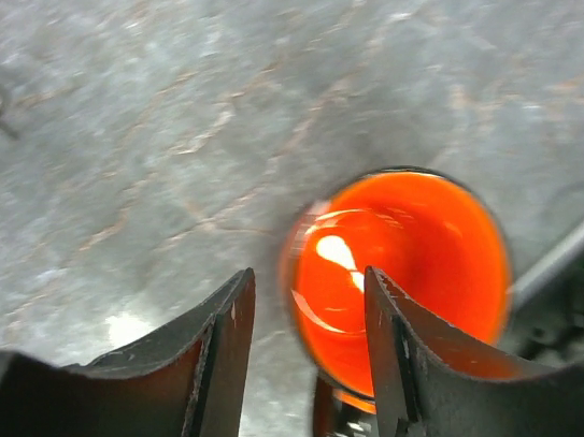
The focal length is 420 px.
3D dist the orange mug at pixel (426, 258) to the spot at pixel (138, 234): 14.8 cm
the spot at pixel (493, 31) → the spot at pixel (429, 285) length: 17.4 cm
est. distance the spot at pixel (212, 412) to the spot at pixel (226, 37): 20.8 cm
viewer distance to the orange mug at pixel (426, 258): 18.5 cm
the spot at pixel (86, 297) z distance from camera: 22.3 cm
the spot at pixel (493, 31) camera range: 25.5 cm
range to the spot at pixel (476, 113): 25.1 cm
